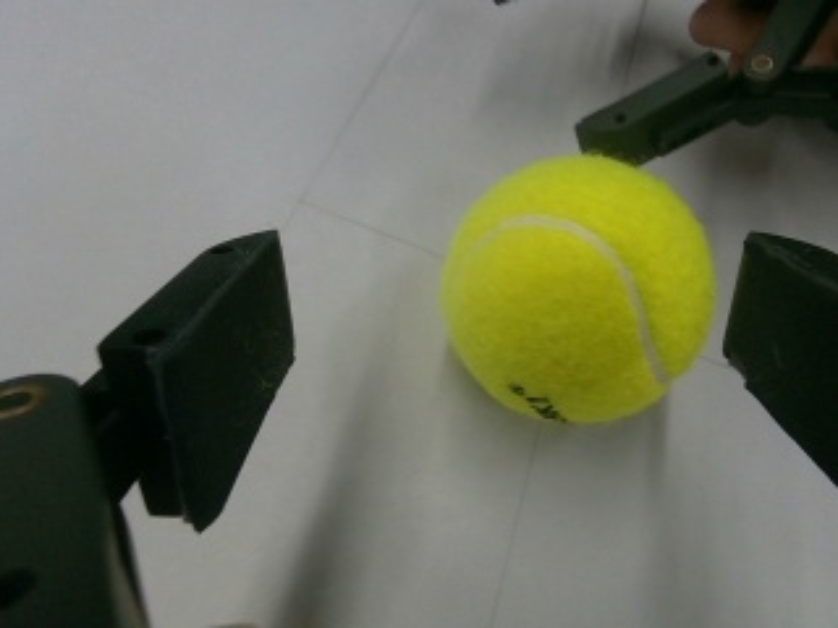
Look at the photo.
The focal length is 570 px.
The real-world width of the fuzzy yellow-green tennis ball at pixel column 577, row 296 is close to 6.2 cm.
